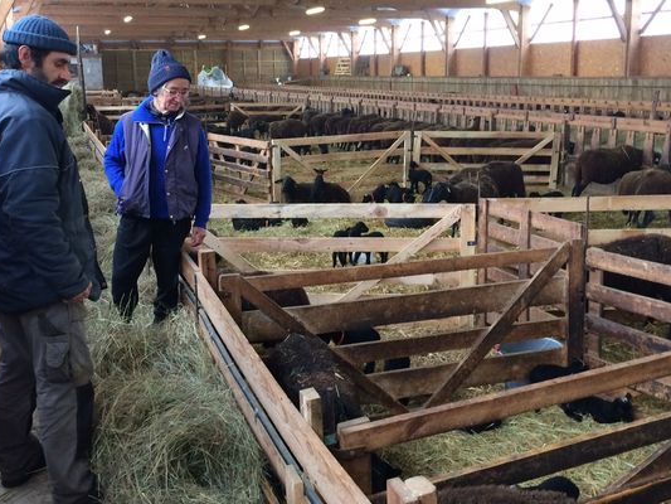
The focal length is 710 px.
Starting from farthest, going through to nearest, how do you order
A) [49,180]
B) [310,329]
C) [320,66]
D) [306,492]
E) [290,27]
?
[320,66]
[290,27]
[310,329]
[49,180]
[306,492]

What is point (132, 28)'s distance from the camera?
129ft

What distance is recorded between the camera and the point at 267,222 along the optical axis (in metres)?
11.4

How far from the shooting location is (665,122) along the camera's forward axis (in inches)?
511

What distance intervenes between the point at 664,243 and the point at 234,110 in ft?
62.2

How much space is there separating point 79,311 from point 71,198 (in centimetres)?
57

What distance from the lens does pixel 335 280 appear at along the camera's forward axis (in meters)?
4.82

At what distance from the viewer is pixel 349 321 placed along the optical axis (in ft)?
15.6

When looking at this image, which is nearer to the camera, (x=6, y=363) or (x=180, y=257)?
(x=6, y=363)

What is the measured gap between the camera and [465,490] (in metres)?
2.62

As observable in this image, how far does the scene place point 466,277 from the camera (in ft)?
22.2

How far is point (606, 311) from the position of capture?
604 centimetres

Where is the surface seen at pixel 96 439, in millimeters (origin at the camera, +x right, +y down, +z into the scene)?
(-1334, 1042, 3947)

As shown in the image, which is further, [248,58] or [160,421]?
[248,58]

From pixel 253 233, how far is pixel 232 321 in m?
7.03

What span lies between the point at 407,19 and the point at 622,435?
3663 cm

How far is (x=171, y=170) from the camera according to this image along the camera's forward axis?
487cm

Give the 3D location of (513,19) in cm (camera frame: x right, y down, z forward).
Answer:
(755, -989, 3040)

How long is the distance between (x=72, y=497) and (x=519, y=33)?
29.6 meters

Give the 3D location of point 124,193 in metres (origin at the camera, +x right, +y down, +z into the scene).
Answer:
(-1.45, -0.40, 4.86)

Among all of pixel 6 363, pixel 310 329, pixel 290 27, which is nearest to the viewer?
pixel 6 363

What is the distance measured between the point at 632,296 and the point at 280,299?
8.56 feet

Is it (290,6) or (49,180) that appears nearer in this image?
(49,180)
